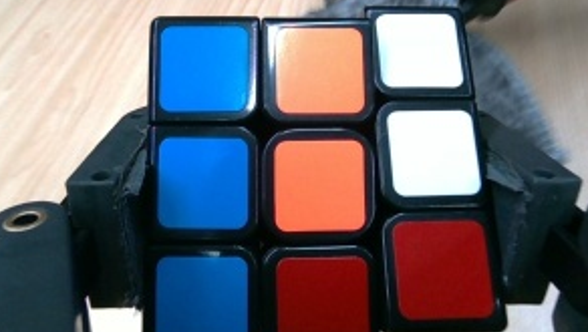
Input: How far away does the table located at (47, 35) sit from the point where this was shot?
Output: I'd say 13.9 inches.
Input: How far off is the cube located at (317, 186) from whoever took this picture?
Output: Close to 3.2 inches.
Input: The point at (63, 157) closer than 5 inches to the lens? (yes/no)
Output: no
